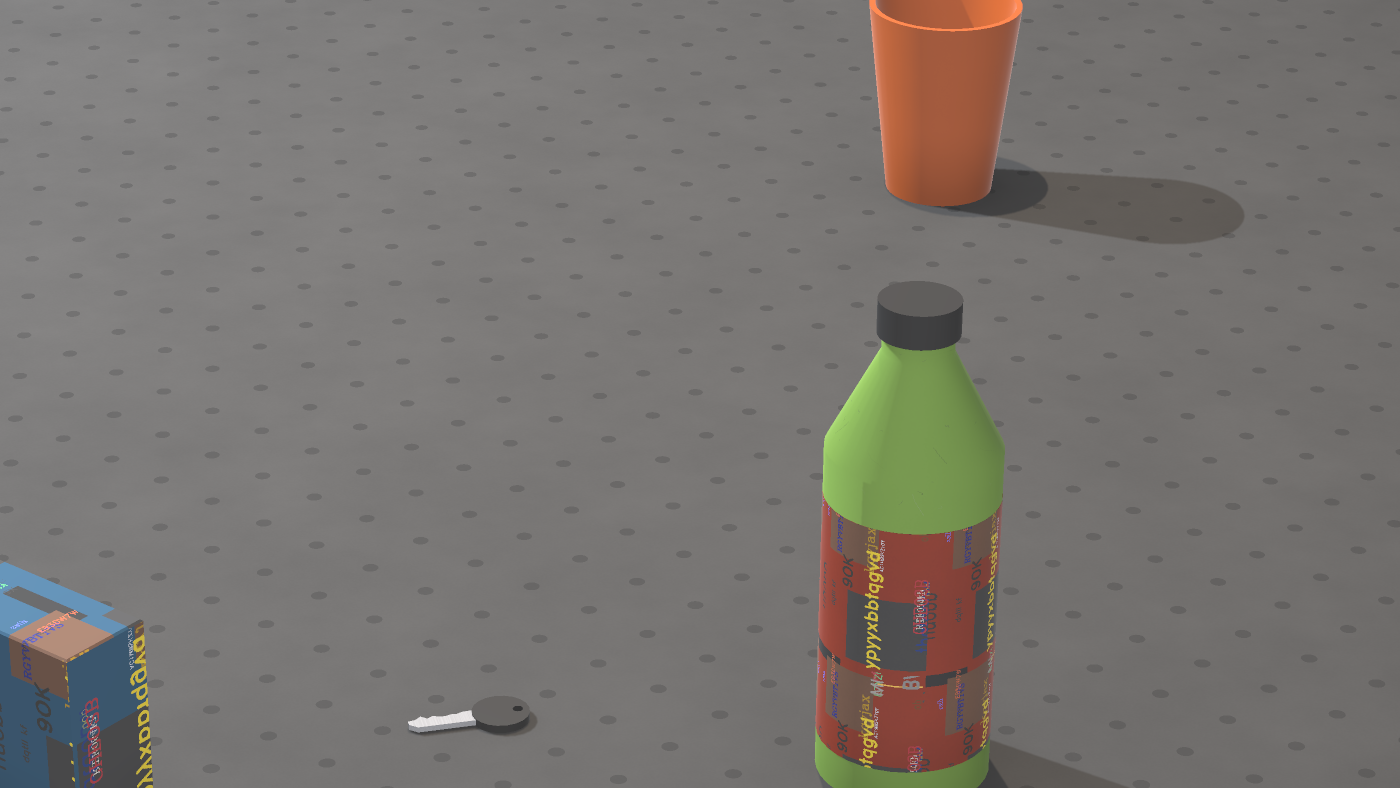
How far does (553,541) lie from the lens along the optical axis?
158.9 centimetres

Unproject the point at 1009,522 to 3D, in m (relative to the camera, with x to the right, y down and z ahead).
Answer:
(0.128, 0.053, 1.609)

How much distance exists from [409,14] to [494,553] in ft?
2.05

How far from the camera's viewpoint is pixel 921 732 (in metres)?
1.40

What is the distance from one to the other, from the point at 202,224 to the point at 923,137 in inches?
13.85

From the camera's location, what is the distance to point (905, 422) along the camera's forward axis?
53.24 inches

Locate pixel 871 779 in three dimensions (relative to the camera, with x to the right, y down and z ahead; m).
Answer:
(0.062, 0.140, 1.407)

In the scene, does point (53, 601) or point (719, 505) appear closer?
point (53, 601)

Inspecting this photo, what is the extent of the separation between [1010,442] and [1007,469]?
2.6 centimetres

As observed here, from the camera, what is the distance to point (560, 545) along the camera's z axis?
62.44 inches

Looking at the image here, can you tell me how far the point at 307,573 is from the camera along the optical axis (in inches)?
61.51

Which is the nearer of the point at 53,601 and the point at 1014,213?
the point at 53,601

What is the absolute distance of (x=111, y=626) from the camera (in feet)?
4.41

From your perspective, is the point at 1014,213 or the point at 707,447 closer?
the point at 707,447

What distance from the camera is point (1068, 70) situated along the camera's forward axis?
2.07 meters

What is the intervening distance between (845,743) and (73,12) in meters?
0.89

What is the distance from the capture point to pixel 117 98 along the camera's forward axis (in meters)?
2.02
